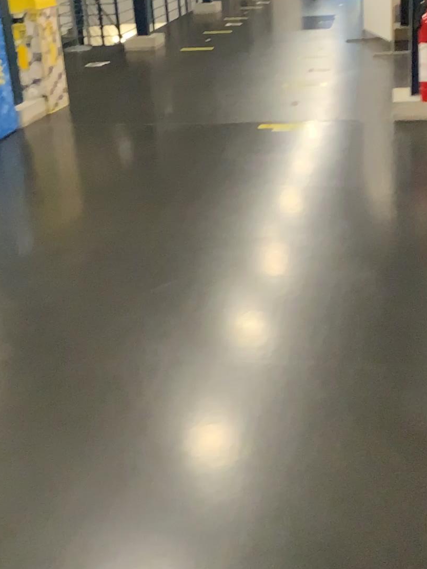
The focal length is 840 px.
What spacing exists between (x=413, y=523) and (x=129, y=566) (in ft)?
2.27

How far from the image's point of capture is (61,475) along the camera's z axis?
240cm

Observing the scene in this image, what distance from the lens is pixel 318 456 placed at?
239 cm

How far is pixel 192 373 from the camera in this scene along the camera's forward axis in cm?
286

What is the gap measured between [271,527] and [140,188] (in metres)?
2.86

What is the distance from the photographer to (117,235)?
4.08m

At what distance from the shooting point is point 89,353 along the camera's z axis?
9.93ft

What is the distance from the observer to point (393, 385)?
2.68 m

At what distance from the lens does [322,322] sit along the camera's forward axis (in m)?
3.12

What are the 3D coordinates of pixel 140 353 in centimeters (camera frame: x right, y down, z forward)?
(-25, 24, 300)

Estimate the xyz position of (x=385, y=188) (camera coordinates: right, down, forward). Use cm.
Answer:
(92, -52, 445)

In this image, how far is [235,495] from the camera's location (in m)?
2.26

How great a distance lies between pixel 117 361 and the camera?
2.96 m

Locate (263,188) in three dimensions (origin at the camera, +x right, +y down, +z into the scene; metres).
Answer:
(0.27, -0.53, 4.57)
